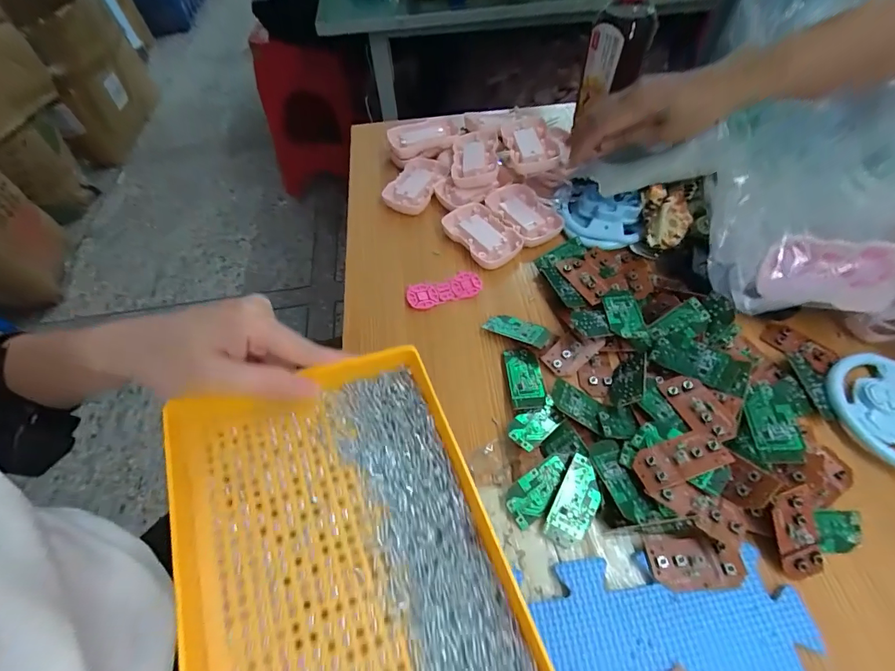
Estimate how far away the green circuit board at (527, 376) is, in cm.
35.1
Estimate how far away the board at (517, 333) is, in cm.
37.6
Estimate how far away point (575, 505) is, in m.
0.288
